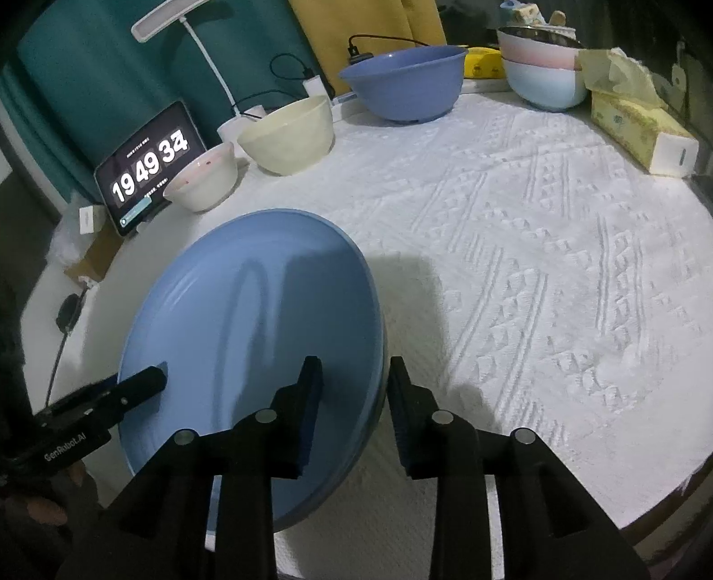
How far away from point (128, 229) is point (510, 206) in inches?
23.79

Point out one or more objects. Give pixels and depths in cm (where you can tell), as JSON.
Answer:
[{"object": "large blue plate", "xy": [253, 321], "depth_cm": 16.1}, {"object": "yellow tissue box", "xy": [641, 131]}, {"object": "desk lamp", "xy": [167, 19]}]

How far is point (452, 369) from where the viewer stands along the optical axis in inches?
4.88

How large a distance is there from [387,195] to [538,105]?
0.251m

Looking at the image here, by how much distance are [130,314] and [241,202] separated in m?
0.203

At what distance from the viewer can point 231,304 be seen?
0.172 m

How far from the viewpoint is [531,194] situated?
167 millimetres

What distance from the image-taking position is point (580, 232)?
0.443 feet

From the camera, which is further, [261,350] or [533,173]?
[533,173]

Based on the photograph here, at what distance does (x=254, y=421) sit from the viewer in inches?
2.84

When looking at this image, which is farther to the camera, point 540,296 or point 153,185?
point 153,185

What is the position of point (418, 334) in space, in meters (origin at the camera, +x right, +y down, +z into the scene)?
(0.032, 0.023, 0.141)

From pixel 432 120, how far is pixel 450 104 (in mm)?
32

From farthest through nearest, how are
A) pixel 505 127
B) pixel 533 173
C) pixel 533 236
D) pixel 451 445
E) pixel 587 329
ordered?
pixel 505 127
pixel 533 173
pixel 533 236
pixel 587 329
pixel 451 445

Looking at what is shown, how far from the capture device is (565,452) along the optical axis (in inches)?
3.17

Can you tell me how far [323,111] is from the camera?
0.832 ft

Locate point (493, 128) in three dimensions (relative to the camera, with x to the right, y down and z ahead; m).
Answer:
(0.148, -0.173, 0.234)

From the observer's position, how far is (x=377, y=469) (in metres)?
0.107
